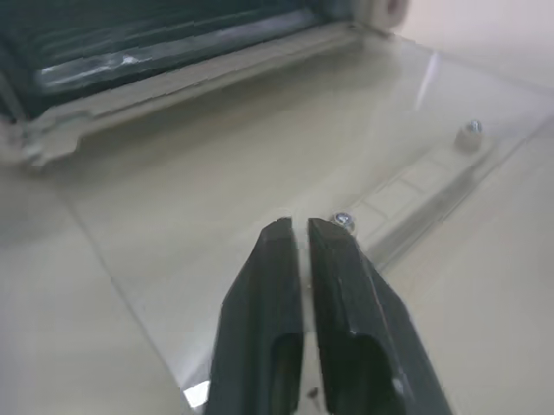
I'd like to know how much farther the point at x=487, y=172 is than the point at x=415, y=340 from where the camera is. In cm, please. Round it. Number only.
10
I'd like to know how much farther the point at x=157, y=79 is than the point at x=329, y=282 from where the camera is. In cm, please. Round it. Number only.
10
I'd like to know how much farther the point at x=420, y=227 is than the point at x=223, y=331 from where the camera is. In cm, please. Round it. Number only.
7
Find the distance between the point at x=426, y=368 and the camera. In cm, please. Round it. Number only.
6
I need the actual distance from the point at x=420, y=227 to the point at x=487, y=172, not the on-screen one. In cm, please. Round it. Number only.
6
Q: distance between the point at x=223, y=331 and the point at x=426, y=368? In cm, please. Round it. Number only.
4
